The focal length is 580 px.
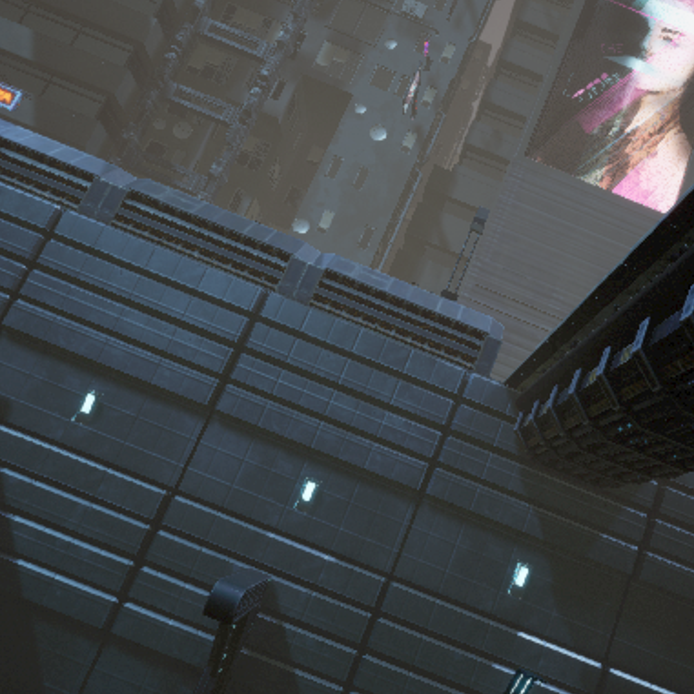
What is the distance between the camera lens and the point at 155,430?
1570cm

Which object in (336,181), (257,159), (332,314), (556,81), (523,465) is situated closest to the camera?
(523,465)

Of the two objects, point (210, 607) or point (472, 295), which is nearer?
point (210, 607)

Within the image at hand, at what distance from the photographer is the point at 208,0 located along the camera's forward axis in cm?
3305

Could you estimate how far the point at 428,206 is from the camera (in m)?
33.4

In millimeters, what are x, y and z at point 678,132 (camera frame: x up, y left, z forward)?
(17279, -27318, 48304)

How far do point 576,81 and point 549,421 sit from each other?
44.6 m

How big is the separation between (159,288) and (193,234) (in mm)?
2191

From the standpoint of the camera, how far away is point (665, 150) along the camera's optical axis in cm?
5043

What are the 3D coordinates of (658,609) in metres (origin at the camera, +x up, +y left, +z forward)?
(-6.95, -8.27, 13.89)

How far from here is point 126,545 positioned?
14584mm

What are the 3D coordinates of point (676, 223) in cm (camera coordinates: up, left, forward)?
(163, -445, 775)

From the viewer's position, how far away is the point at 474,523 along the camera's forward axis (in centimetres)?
1473

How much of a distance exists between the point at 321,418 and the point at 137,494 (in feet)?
16.5

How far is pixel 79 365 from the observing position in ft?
53.5

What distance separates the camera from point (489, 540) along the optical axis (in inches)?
574

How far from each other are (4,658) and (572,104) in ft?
176

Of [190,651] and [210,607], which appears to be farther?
[190,651]

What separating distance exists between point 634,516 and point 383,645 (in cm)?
748

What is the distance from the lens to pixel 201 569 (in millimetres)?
14353

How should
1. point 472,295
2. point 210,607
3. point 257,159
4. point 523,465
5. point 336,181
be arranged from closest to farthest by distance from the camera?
point 210,607
point 523,465
point 472,295
point 336,181
point 257,159

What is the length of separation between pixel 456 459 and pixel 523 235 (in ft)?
58.1

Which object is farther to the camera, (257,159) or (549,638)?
(257,159)
